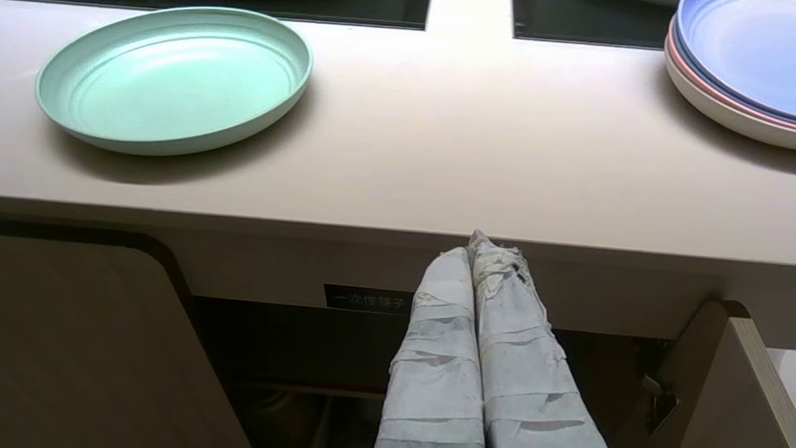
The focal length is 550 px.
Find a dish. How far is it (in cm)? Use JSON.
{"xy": [174, 76], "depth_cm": 43.2}
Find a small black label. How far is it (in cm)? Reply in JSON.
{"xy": [369, 298], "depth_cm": 40.6}
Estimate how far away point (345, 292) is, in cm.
40.0
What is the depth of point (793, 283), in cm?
35.4
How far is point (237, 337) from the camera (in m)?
0.518
